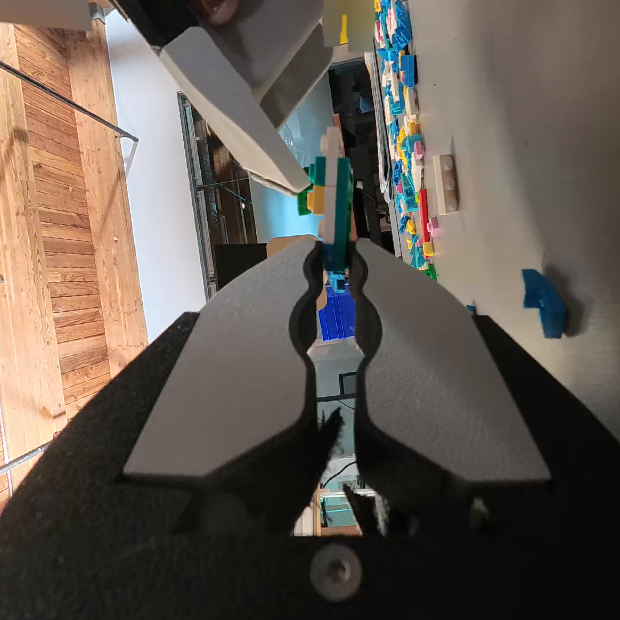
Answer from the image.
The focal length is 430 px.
How far does the point at [594, 262] lie from the point of view of this shot?
1) 7.1 cm
2) 3.5 cm
-> 1) 7.1 cm
Which is closer to where the photo was taken from, the point at [211, 253] or the point at [276, 99]?
1) the point at [276, 99]
2) the point at [211, 253]
-> 1) the point at [276, 99]
Based on this photo, what's the distance between the point at [594, 262] and the point at [409, 425]?
1) 4.3 cm
2) 8.7 cm
3) 17.6 cm
4) 35.8 cm
-> 1) 4.3 cm
How far does the camera sit from the point at [70, 234]?
1) 1701.8 cm
2) 191.8 cm
3) 822.1 cm
4) 397.1 cm
-> 4) 397.1 cm
From this vantage point, how far off is the point at [409, 425]?
1) 10.5 cm
2) 3.4 cm
3) 7.2 cm
4) 4.9 cm
-> 3) 7.2 cm
